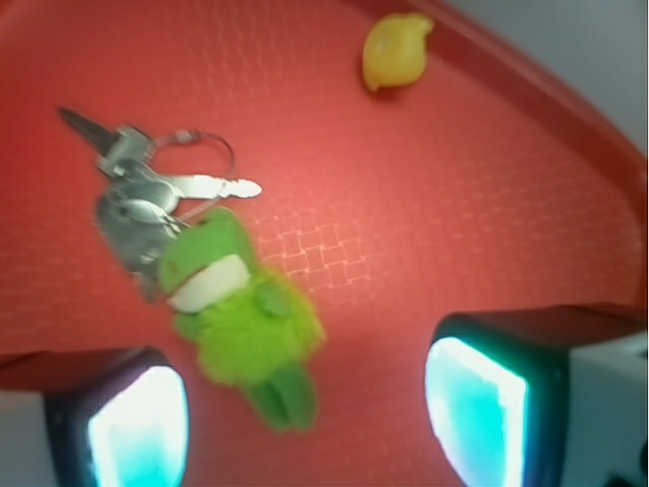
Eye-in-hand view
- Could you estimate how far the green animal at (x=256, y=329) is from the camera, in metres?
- The distance from the camera to the green animal at (x=256, y=329) is 0.103 metres.
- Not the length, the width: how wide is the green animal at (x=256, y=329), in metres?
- The physical width of the green animal at (x=256, y=329) comes out to 0.041 metres.
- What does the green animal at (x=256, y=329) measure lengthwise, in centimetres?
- Judging from the image, the green animal at (x=256, y=329) is about 7.1 centimetres long.
